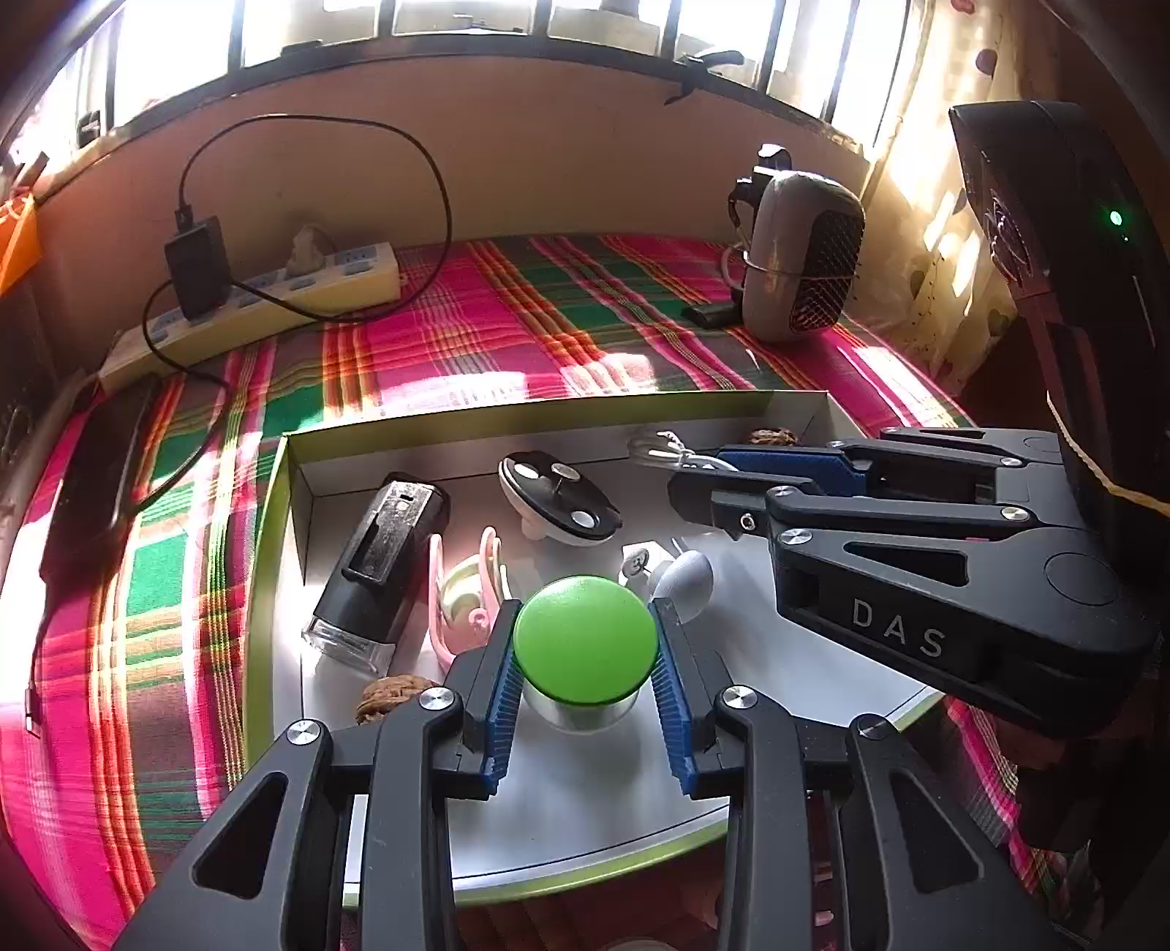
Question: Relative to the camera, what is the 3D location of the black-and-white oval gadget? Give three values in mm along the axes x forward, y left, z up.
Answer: (152, 8, 0)

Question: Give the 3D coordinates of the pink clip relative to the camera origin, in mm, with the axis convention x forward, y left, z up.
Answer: (129, 34, -29)

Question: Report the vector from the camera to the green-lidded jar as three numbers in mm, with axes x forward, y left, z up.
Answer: (98, 0, -32)

